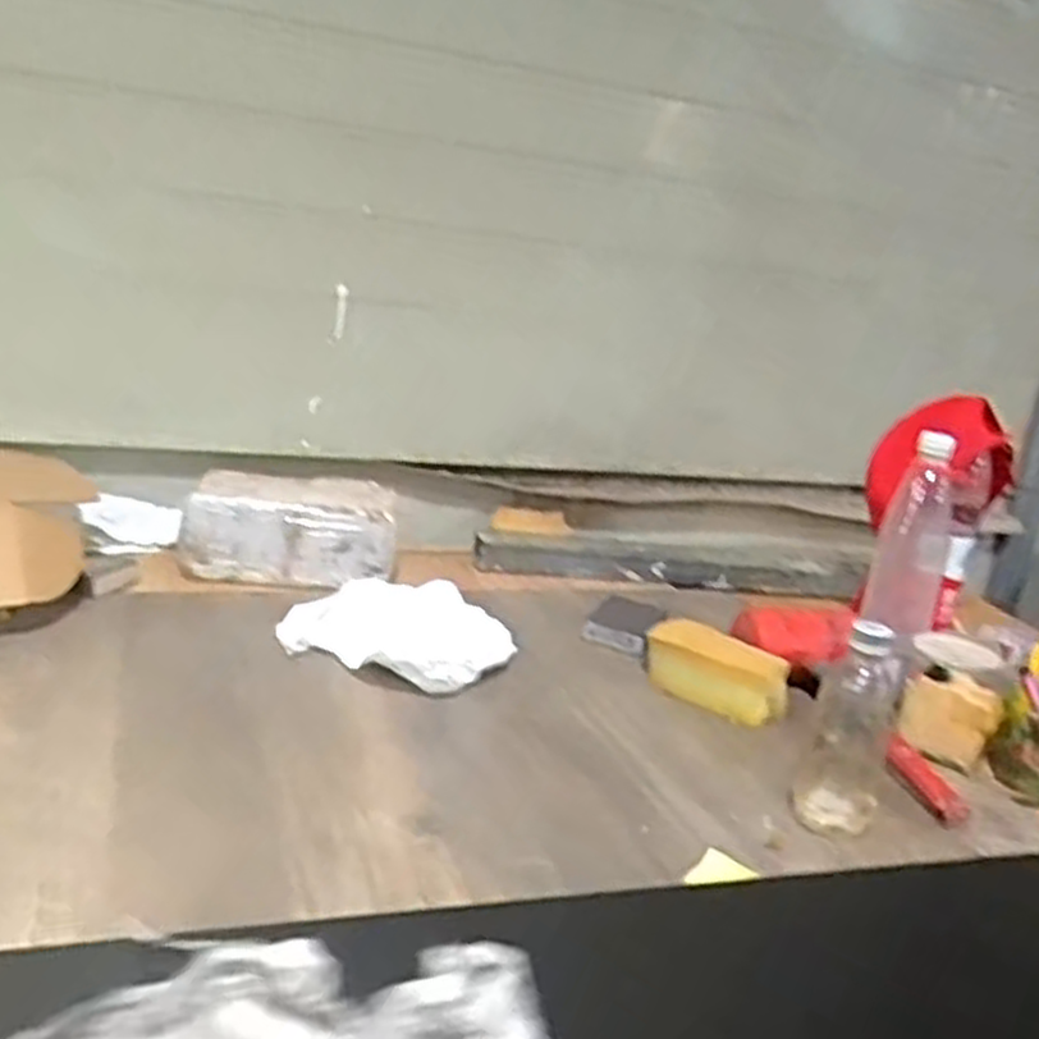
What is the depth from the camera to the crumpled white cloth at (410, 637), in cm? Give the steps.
Opposite edges: (294, 605), (505, 665)
Real span across the view ≈ 21.6 cm
Span in the image = √((505 - 294)² + (665 - 605)²) = 219 px
Focal length ≈ 970 px
Distance = focal length · real span / span in the image = 970 · 21.6 / 219 = 95.7 cm
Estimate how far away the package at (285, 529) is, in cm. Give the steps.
Opposite edges: (180, 527), (396, 540)
Real span across the view ≈ 25.5 cm
Span in the image = √((396 - 180)² + (540 - 527)²) = 216 px
Distance = focal length · real span / span in the image = 970 · 25.5 / 216 = 114.5 cm
